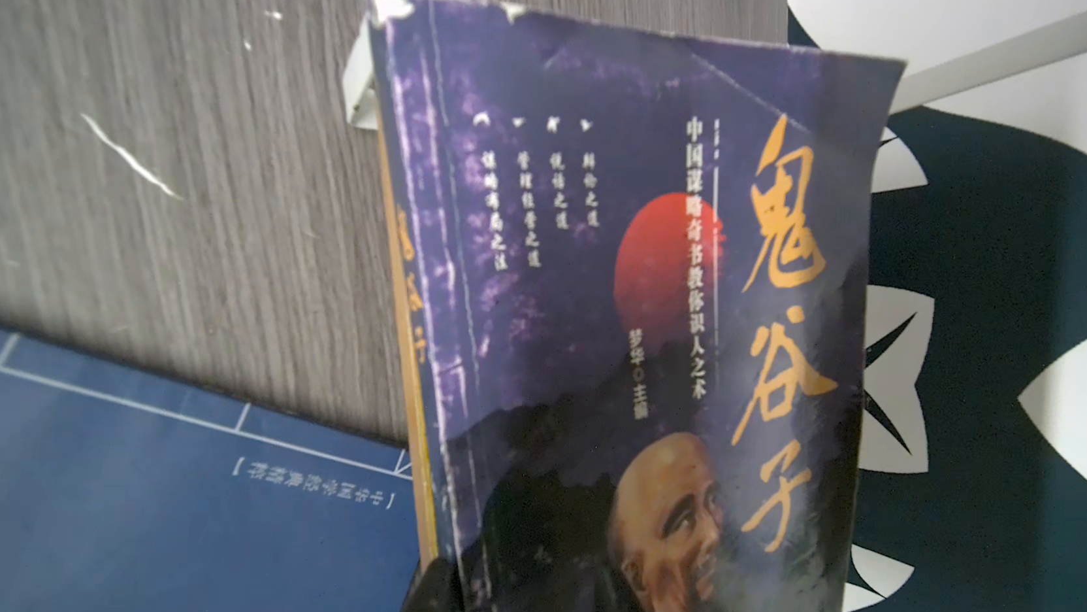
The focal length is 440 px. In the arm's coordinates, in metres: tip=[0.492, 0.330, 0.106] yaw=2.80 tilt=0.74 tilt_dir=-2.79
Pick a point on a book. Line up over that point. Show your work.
Book: at (626, 182)
Where the gripper would land: (543, 582)
Error right in the image ≈ 0.014 m
Error up in the image ≈ 0.080 m
Image right, in the arm's axes = (cos(yaw), sin(yaw)) = (cos(2.80), sin(2.80)) = (-0.942, 0.335)
Image up, in the arm's axes = (-sin(yaw), cos(yaw)) = (-0.335, -0.942)
Move = error right × image right + error up × image up = 0.014 × (-0.942, 0.335) + 0.080 × (-0.335, -0.942) = (-0.040, -0.071) m
Target = tip + move = (0.492, 0.330) + (-0.040, -0.071) = (0.452, 0.259) m
Distance to move = √((-0.040)² + (-0.071)²) = 0.081 m
Lined up before the move (within 0.02 m)? 0.081 ≥ 0.02, so no
